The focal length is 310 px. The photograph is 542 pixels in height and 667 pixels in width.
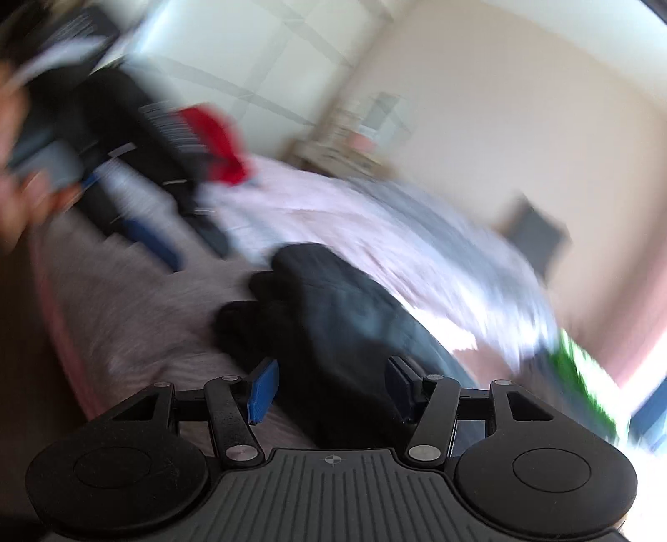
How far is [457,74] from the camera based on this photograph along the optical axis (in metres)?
1.911

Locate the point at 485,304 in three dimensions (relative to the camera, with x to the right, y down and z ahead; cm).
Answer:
(48.1, 4.8, 91.7)

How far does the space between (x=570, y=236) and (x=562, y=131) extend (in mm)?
800

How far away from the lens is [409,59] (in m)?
2.046

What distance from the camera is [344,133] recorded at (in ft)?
7.675

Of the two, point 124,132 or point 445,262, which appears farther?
point 445,262

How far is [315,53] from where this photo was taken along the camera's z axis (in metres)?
1.869

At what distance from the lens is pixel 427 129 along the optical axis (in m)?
2.095

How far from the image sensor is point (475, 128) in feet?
6.337

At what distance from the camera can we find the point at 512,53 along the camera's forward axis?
1664mm

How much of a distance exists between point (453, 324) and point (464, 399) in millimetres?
543

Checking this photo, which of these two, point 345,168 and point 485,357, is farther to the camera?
point 345,168

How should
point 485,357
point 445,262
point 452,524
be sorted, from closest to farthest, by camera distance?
point 452,524 < point 485,357 < point 445,262

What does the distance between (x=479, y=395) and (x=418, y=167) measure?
7.751 feet

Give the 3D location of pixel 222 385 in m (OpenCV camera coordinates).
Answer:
(-0.034, 0.030, 0.088)

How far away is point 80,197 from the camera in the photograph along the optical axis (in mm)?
129

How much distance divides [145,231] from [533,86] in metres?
2.701
